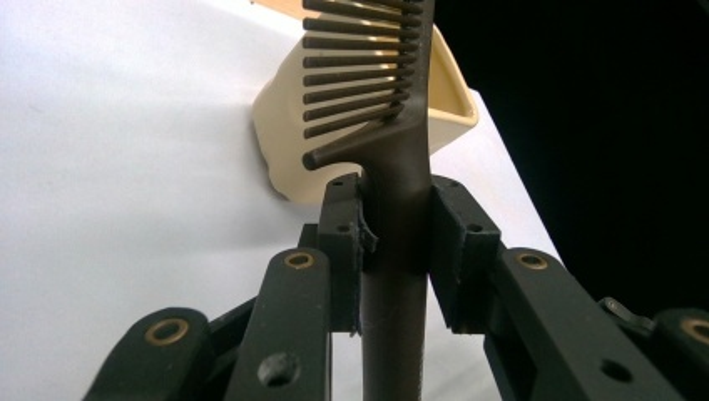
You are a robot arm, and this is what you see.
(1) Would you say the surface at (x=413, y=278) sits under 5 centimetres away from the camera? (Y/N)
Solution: N
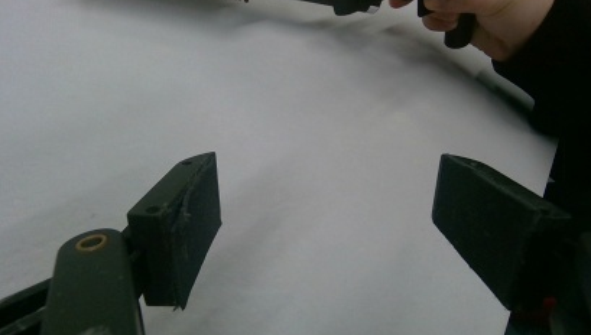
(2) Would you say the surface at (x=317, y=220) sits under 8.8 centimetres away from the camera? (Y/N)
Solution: N
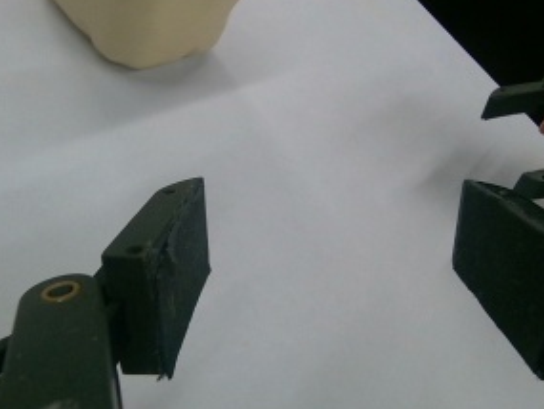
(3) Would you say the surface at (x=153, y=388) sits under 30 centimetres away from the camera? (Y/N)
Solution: Y
